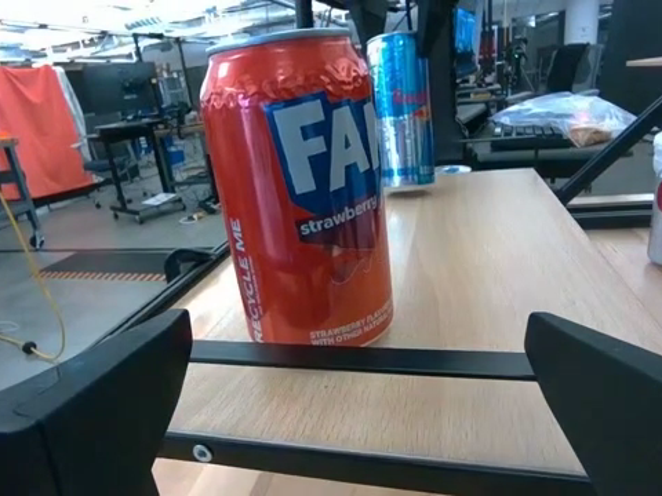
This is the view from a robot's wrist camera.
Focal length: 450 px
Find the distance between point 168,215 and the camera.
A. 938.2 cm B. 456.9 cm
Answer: B
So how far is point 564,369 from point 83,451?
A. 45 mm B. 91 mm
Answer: B
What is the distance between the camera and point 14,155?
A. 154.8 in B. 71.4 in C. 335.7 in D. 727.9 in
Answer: A
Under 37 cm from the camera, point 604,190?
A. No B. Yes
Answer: A
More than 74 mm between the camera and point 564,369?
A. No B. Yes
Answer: B
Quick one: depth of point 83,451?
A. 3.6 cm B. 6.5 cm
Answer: B
